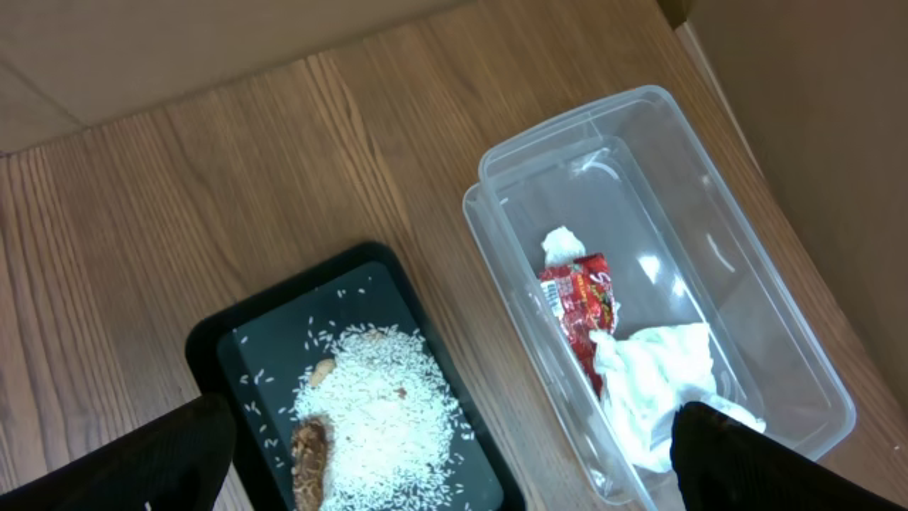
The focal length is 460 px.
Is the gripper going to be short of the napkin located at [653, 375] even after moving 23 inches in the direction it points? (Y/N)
N
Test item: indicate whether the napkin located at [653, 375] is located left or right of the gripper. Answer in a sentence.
With the gripper as reference, the napkin located at [653, 375] sits to the right.
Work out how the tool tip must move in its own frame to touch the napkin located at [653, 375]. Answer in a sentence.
In the end effector's own frame, reaching the napkin located at [653, 375] takes a move of 6.9 inches to the right, 8.0 inches down and 9.9 inches forward.
